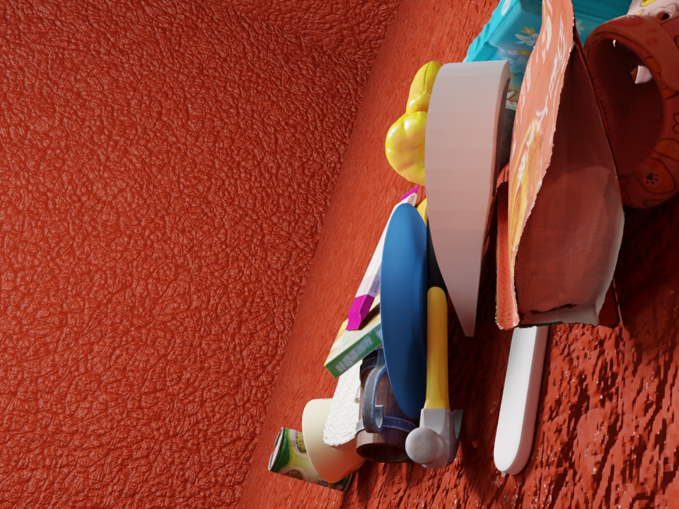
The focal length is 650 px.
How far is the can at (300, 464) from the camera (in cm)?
97.8
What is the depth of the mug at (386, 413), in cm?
74.4
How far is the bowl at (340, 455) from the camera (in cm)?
91.0
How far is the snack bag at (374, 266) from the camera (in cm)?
81.6
